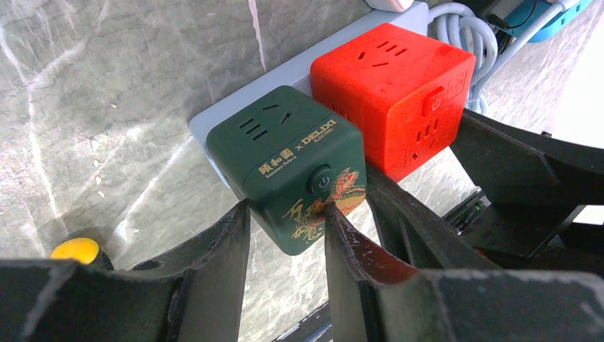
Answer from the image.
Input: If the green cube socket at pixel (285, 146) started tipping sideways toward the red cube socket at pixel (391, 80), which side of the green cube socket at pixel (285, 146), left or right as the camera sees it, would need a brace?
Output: Right
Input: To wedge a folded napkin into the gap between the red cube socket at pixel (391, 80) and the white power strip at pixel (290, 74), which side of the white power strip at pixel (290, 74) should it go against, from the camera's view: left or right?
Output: Right
